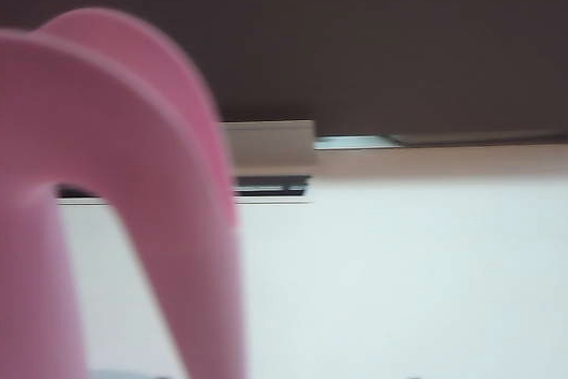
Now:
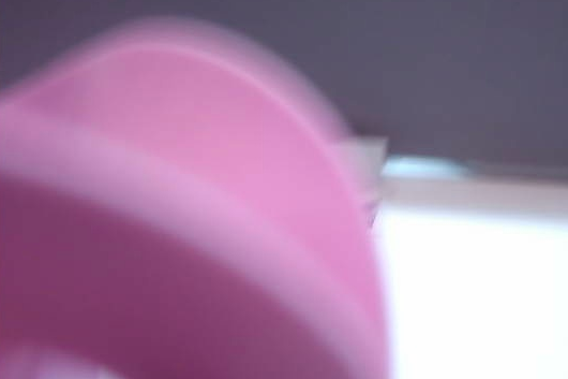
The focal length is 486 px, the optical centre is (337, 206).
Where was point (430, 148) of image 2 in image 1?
[354, 125]
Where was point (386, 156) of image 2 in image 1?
[314, 138]
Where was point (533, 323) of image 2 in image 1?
[426, 263]
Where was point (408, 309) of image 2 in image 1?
[321, 263]
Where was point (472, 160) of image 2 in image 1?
[393, 133]
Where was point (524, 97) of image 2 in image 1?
[430, 70]
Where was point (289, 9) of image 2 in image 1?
[208, 8]
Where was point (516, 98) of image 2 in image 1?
[422, 72]
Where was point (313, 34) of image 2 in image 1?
[233, 30]
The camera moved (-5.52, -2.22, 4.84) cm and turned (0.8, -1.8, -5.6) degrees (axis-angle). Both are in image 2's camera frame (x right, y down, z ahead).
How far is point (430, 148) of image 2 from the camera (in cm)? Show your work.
Same point in image 1: (354, 125)
Lens distortion: small
Without the rotation = (354, 125) rotated by (-0.8, 1.8, 5.6) degrees = (377, 135)
Parallax in x = 377 - 430 = -53 px
Pixels from centre = 377 - 337 = 40 px
Depth = (focal length · move right - pixels from centre · move ahead) / parallax = (486 · (-5.52) - 40 · 4.84) / (-53) = (-2682.72 - 193.6) / (-53) = -2876.32 / (-53) = 54.3 cm
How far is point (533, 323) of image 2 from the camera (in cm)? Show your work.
Same point in image 1: (426, 263)
Lens distortion: small
Without the rotation = (426, 263) rotated by (-0.8, 1.8, 5.6) degrees = (436, 279)
Parallax in x = 436 - 533 = -97 px
Pixels from centre = 436 - 337 = 99 px
Depth = (focal length · move right - pixels from centre · move ahead) / parallax = (486 · (-5.52) - 99 · 4.84) / (-97) = (-2682.72 - 479.16) / (-97) = -3161.88 / (-97) = 32.6 cm
